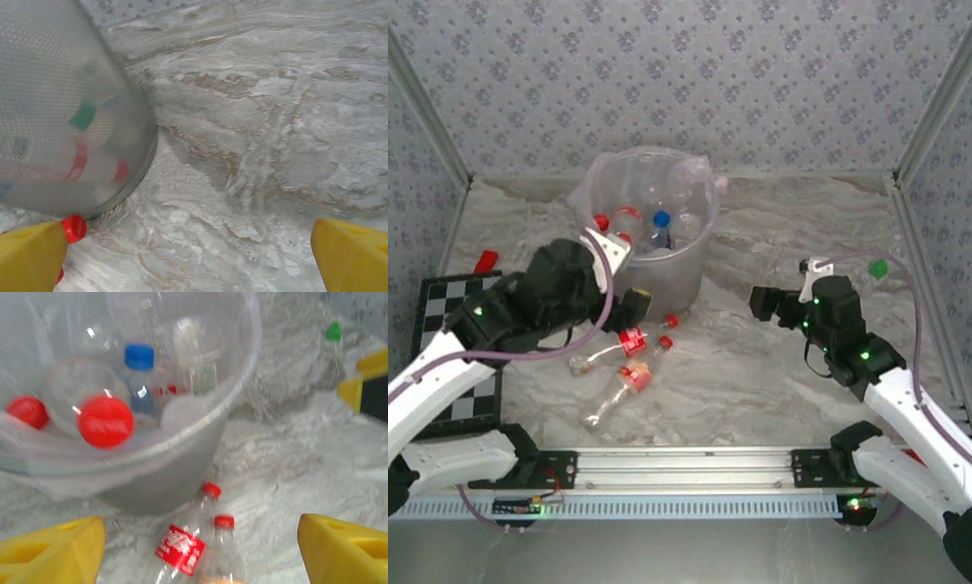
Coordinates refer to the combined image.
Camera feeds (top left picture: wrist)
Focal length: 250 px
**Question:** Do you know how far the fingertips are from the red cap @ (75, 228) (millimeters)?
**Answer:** Around 237mm, I'd say.

